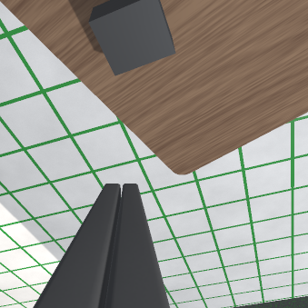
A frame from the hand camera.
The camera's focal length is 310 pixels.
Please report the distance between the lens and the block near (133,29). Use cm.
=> I'd estimate 19.6 centimeters.
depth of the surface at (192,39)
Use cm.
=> Close to 23.2 centimeters.
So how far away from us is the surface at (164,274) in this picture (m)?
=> Maybe 0.472 meters.
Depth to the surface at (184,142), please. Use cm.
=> Roughly 29.7 centimeters.
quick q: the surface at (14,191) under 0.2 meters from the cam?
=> no
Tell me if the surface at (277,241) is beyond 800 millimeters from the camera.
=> no
